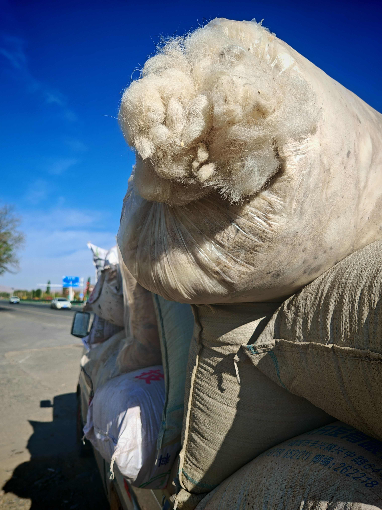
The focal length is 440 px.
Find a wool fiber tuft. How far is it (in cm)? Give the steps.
Location: (214, 115)
Edges: (136, 169), (290, 71)
Span in pixels = √((290 - 136)² + (169 - 71)²) = 183 px
Physical span ≈ 37.3 cm
Distance from the camera = focal length · physical span / span in pixels = 440 · 37.3 / 183 = 89.7 cm
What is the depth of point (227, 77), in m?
0.84
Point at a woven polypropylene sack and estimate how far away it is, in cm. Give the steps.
Location: (231, 401)
Edges: (193, 506), (242, 304)
Span in pixels = √((242 - 193)² + (506 - 304)²) = 208 px
Physical span ≈ 56.0 cm
Distance from the camera = focal length · physical span / span in pixels = 440 · 56.0 / 208 = 118.5 cm
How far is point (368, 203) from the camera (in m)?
1.09
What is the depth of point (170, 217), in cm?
104.6
